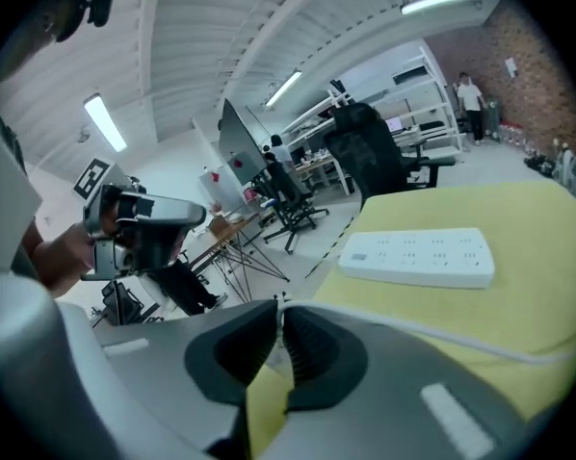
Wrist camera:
Prompt: What's nearer the camera in this picture, the spot at (235,200) or the spot at (327,183)?
Response: The spot at (235,200) is nearer.

Prompt: What's the range from the camera to the spot at (279,252)?
Response: 6.3 feet or so.

Prompt: Work out how far the spot at (167,143) is from the spot at (258,128).
Response: approx 7.3 feet

